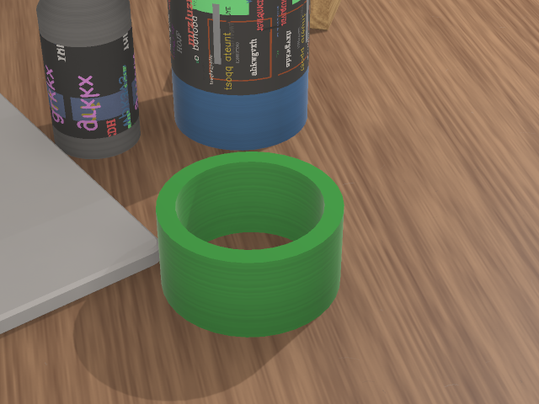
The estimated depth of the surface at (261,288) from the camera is 51.4 centimetres.
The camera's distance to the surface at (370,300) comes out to 55.5 centimetres.
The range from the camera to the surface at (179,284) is 53.2 centimetres.
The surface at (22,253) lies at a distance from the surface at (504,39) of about 40.7 centimetres.
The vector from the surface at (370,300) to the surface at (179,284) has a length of 10.0 centimetres.
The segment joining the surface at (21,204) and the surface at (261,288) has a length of 16.8 centimetres.
